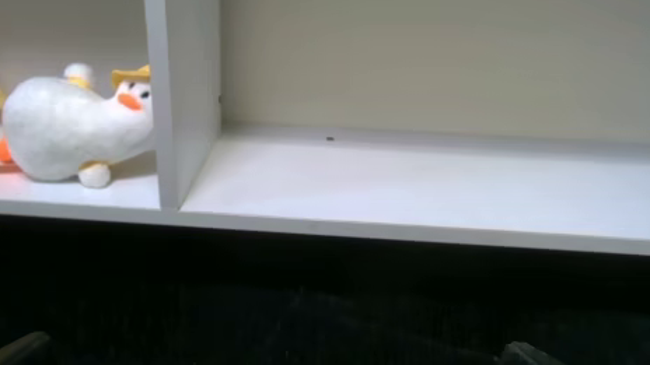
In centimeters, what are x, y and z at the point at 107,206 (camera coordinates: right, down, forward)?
(-14.7, 1.6, 29.5)

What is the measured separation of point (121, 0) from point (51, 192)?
200mm

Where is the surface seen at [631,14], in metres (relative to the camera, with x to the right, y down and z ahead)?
(0.277, -0.152, 0.455)

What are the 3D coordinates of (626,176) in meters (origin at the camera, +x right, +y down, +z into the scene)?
(0.260, -0.004, 0.425)

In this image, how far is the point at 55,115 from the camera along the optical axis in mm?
293

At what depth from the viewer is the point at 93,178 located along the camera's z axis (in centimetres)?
30.9

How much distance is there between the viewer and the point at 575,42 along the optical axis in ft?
1.51

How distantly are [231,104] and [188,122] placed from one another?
0.16 metres

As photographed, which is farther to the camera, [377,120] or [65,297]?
[377,120]

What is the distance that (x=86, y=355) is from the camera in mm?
293

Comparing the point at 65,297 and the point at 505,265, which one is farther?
the point at 505,265

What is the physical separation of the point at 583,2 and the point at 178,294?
1.455ft

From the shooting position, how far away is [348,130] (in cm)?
48.2

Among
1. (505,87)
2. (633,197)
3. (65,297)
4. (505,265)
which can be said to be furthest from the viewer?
(505,87)

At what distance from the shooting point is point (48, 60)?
419mm

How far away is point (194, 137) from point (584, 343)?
32.7 centimetres

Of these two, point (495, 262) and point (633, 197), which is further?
point (495, 262)

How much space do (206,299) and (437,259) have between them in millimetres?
215

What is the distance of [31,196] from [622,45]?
0.53m

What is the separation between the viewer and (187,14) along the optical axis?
0.30 m

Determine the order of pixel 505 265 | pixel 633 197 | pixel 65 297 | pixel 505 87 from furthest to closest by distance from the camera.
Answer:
1. pixel 505 87
2. pixel 505 265
3. pixel 633 197
4. pixel 65 297

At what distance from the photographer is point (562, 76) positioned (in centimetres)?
47.3

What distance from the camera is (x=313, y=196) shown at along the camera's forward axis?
1.109 feet
